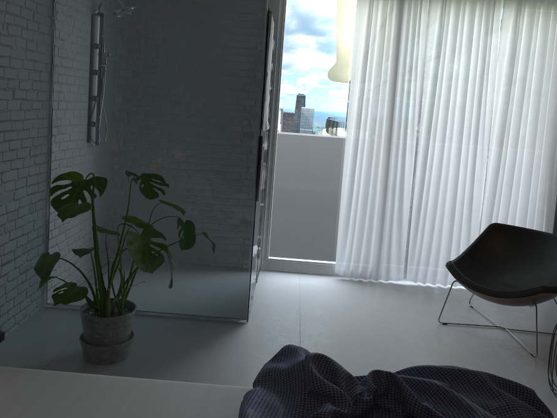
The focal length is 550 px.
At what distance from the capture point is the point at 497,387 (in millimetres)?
1864

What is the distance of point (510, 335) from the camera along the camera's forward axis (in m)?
3.93

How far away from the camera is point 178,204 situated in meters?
3.68

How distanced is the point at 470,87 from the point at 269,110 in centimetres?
172

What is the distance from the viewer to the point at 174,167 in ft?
11.9

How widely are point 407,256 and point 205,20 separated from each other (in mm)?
2676

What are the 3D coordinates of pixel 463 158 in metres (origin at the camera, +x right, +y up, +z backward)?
(1.59, 0.44, -4.70)

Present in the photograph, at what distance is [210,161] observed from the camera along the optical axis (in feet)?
11.9

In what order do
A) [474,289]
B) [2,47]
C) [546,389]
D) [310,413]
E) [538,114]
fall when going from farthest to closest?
[538,114]
[474,289]
[546,389]
[2,47]
[310,413]

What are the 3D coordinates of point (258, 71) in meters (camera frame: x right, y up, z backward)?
(-0.13, 0.89, -3.50)

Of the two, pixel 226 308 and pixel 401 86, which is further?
pixel 401 86

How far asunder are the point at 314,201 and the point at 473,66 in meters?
1.79

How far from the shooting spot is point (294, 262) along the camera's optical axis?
16.3 ft

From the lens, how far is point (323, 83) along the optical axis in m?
4.72

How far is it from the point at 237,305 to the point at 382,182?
5.76 ft

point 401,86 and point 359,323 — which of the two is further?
point 401,86

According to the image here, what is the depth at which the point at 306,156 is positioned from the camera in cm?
485

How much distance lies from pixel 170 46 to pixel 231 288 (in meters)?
1.66

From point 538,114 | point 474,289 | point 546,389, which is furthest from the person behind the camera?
point 538,114

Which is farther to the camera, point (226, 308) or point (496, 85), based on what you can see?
point (496, 85)

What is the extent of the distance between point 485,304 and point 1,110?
12.4 feet

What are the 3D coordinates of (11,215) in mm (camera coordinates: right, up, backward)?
(-1573, -35, -3252)

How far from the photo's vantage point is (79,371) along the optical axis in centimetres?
303
